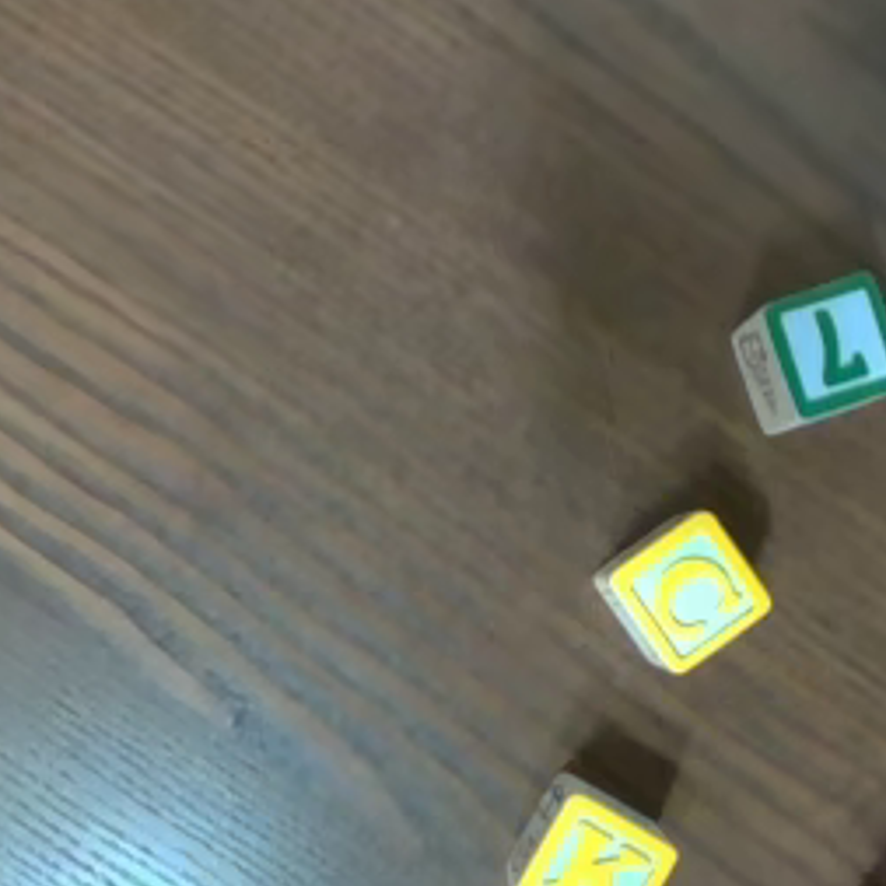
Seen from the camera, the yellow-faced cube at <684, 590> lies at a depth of 11 in.
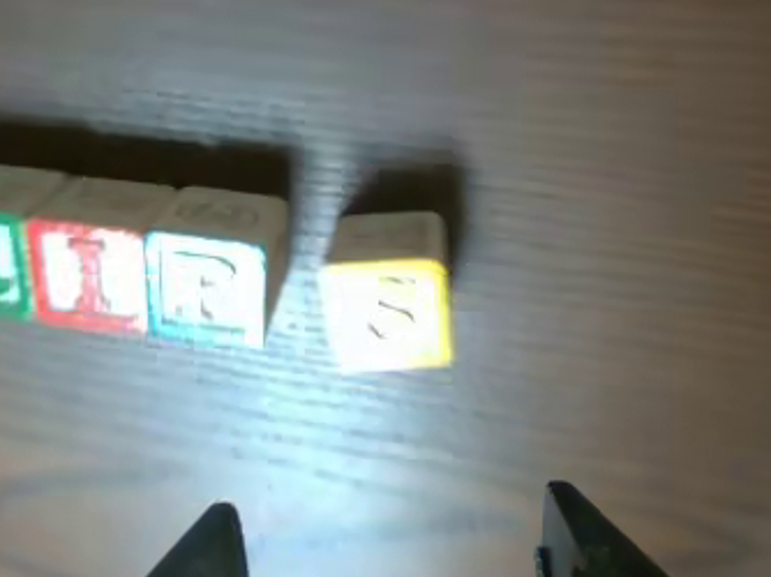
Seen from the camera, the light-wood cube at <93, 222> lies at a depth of 7 in.
